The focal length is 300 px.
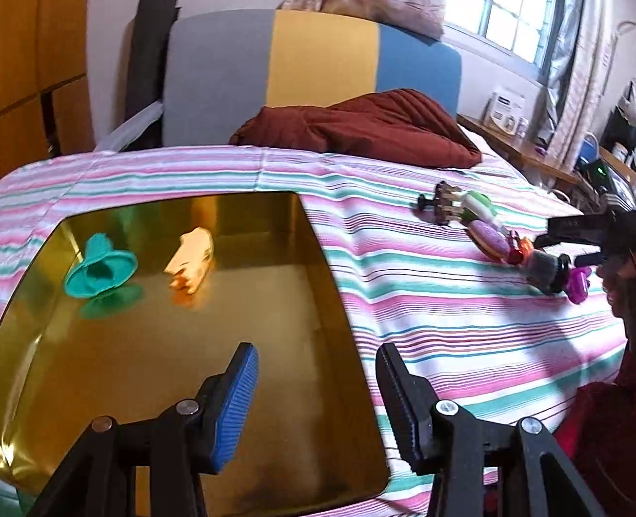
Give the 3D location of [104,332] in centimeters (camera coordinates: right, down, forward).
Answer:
(-18.1, 6.1, 20.2)

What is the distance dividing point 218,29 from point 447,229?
0.987 m

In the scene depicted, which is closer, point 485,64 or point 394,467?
point 394,467

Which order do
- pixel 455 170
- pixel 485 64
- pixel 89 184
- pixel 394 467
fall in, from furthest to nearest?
pixel 485 64 → pixel 455 170 → pixel 89 184 → pixel 394 467

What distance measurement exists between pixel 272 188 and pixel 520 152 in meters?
1.055

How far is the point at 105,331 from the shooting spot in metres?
0.204

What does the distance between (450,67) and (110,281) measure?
1278mm

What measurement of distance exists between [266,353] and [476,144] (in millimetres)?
887

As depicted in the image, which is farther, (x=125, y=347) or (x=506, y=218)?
(x=506, y=218)

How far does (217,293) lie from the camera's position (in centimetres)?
25.3

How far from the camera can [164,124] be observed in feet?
2.945

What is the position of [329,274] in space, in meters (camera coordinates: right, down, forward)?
(0.008, 0.011, 0.211)

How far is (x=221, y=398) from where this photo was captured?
0.079m

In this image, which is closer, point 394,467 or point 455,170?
point 394,467

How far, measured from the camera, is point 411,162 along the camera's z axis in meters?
0.558

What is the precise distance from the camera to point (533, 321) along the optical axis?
27.5cm

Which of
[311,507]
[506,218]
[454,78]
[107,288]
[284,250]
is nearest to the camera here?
[311,507]

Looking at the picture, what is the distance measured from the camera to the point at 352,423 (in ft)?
0.557

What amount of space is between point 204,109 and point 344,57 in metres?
0.518

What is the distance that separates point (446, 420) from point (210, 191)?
0.389 m

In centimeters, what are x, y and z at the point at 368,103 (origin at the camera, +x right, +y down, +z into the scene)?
(13.5, -41.1, 71.3)

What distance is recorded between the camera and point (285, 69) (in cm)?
86.6

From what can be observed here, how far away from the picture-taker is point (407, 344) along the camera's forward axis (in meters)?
0.238
